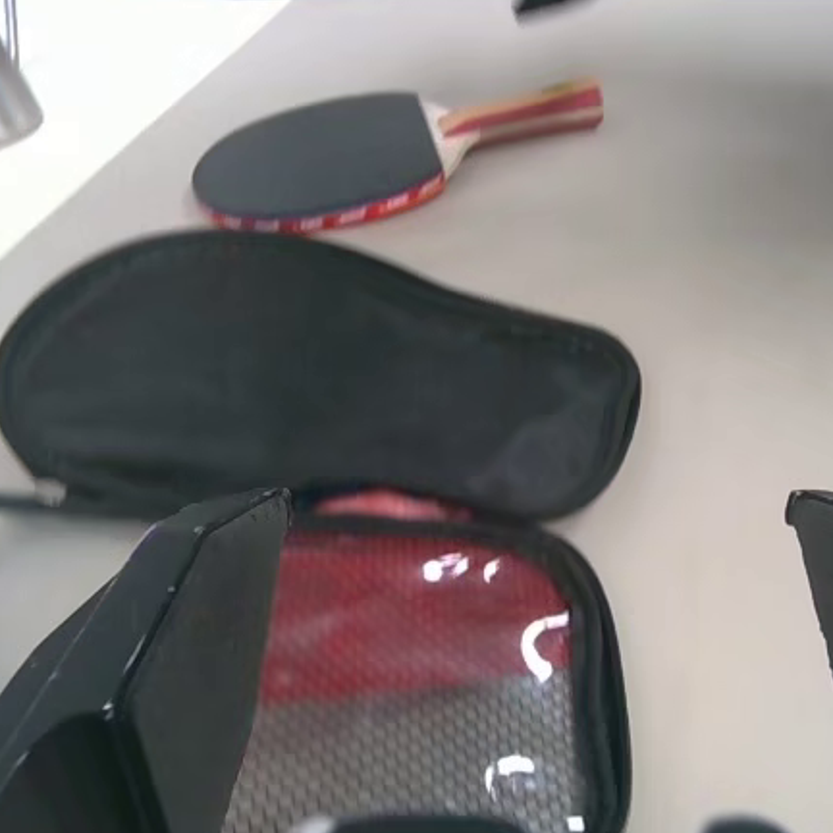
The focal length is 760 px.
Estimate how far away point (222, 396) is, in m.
0.305
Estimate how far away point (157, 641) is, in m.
0.064
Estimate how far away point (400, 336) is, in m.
0.321
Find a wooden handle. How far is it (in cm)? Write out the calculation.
Pixel: (571, 107)
Edges: (438, 126), (600, 101)
Size in the image = sqrt((600 - 438)^2 + (126 - 101)^2) = 164 px
Actual size: about 9.6 cm
Depth = focal length * actual size / size in the image = 760 * 9.6 / 164 = 44.5 cm
